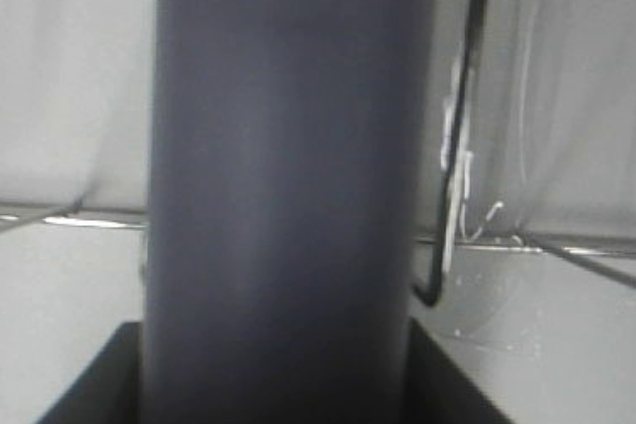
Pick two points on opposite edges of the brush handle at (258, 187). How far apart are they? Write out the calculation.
Actual size ≈ 2.9 cm
Endpoints: (152, 183), (413, 194)
Apparent size = √((413 - 152)² + (194 - 183)²) = 261 px
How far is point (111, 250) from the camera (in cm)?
21.3
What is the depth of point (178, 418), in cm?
9.2
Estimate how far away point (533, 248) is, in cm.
20.6
